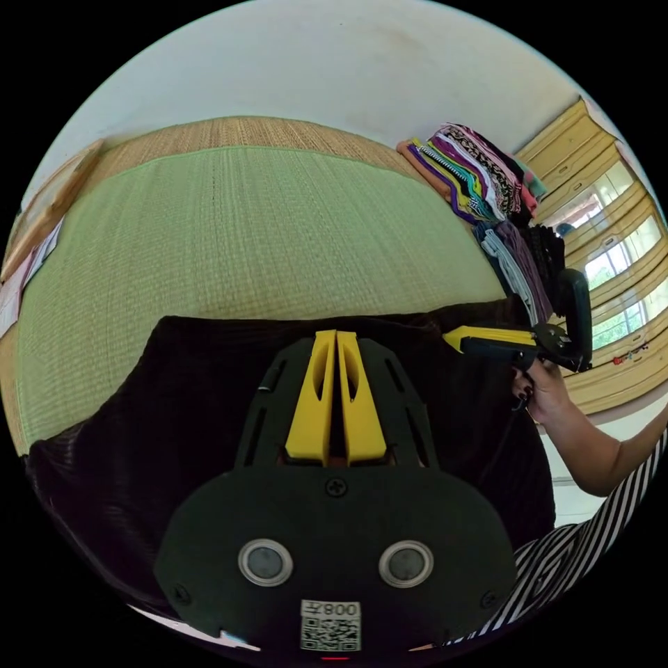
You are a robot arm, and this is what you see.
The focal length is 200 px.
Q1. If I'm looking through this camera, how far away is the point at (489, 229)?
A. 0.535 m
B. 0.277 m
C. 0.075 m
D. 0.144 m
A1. A

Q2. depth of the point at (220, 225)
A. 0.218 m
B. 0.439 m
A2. A

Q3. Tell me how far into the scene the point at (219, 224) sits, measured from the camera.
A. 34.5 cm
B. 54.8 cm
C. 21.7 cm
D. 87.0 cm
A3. C

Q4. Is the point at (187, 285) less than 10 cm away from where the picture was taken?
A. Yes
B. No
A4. B

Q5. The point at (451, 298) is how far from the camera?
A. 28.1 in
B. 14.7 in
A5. B

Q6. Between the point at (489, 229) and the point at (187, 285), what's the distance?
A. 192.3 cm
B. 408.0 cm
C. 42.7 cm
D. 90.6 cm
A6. D

